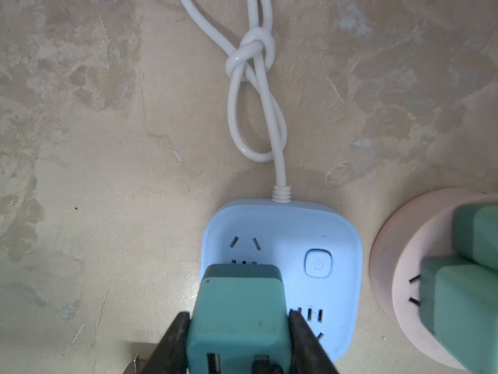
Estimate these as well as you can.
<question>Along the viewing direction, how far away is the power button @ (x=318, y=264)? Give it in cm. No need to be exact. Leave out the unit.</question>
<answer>13</answer>
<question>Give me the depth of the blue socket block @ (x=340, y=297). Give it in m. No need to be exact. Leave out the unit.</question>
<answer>0.14</answer>
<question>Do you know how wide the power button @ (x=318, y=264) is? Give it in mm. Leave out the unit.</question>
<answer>16</answer>
